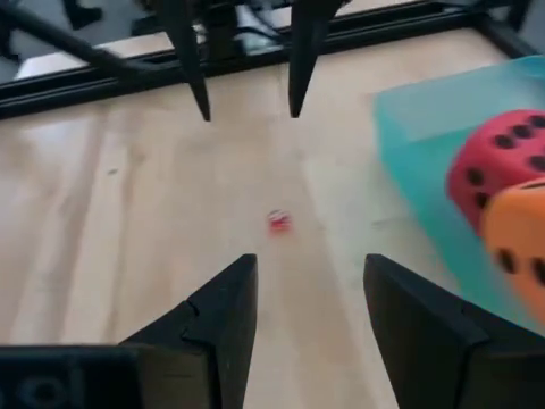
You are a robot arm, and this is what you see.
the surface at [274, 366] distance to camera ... 26.8 cm
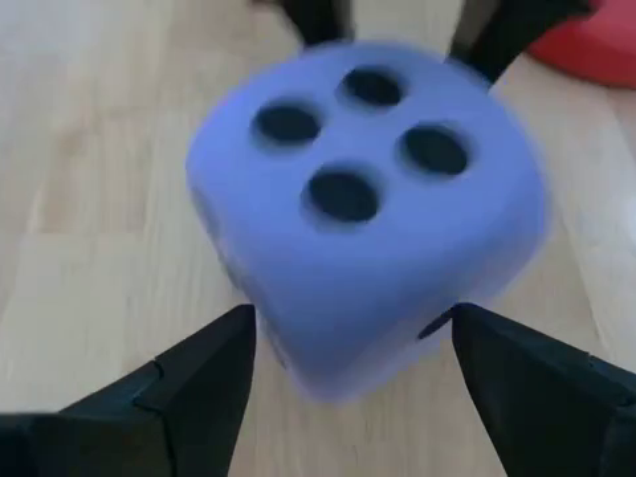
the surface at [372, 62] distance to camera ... 10.7 cm
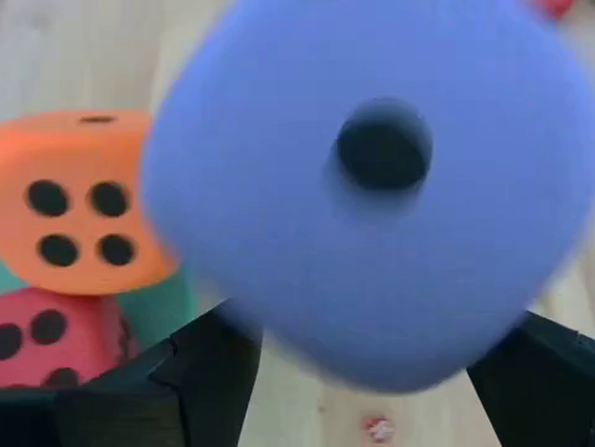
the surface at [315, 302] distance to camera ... 7.2 cm
